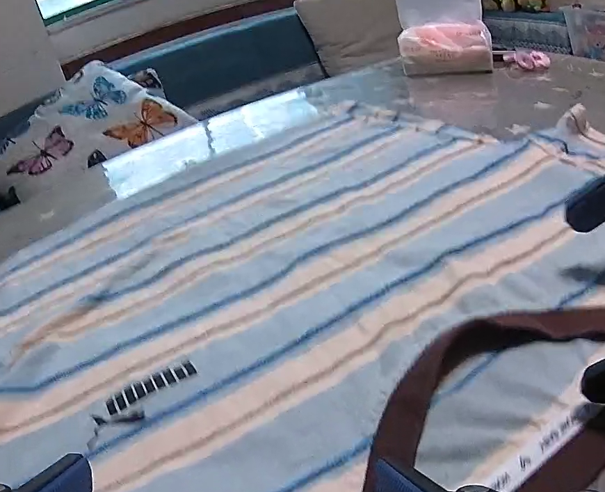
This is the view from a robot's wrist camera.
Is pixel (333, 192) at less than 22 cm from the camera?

no

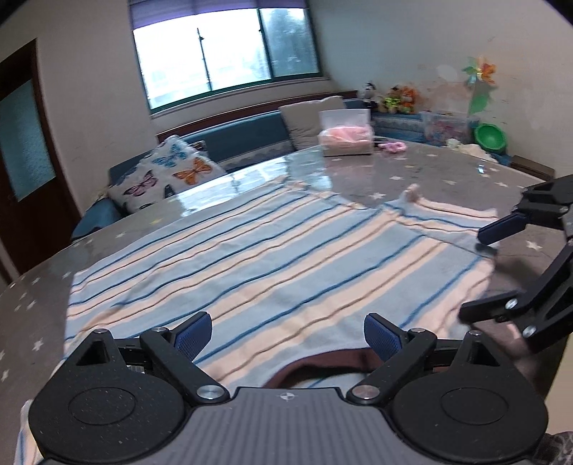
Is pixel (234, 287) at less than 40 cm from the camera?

yes

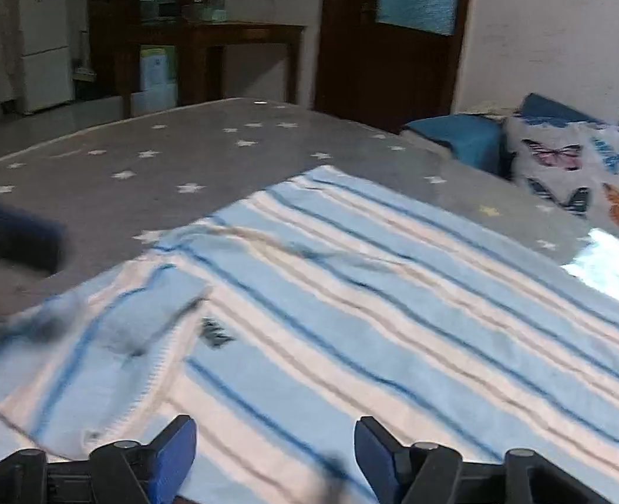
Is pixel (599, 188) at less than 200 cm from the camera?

yes

